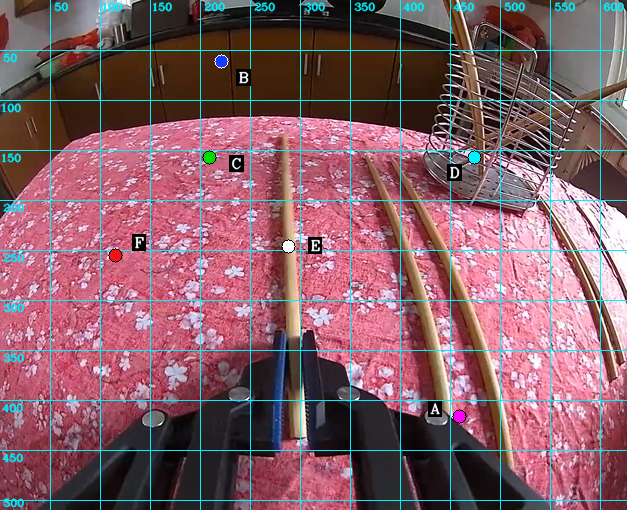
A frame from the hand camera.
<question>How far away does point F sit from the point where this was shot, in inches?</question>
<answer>Roughly 5.9 inches.</answer>
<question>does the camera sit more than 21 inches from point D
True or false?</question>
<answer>False.</answer>
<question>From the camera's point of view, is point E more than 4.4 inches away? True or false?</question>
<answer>True.</answer>
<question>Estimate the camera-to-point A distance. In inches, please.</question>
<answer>Roughly 4.1 inches.</answer>
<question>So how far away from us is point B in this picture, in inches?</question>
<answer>Roughly 39.7 inches.</answer>
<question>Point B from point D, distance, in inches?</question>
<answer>Roughly 49.0 inches.</answer>
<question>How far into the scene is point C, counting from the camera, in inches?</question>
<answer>Roughly 9.3 inches.</answer>
